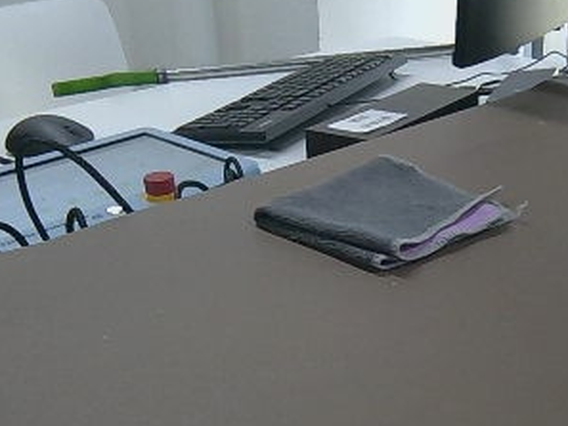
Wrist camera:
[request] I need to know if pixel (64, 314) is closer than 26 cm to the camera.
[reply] Nope.
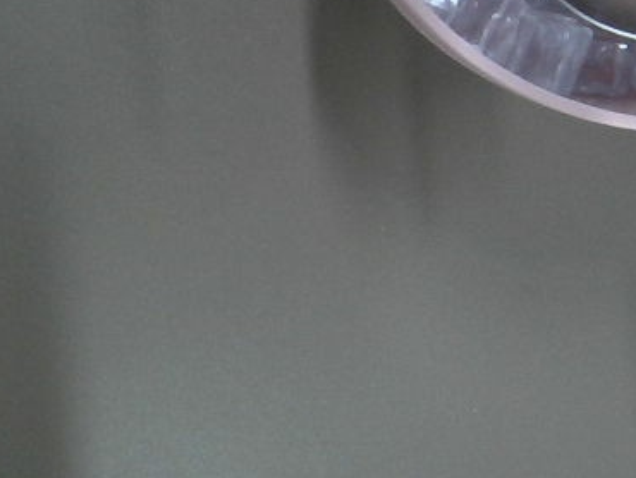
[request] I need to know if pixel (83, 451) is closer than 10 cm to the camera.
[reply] Nope.
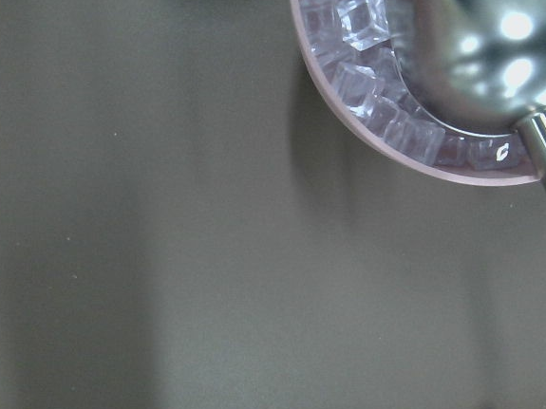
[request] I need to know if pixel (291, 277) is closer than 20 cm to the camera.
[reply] Nope.
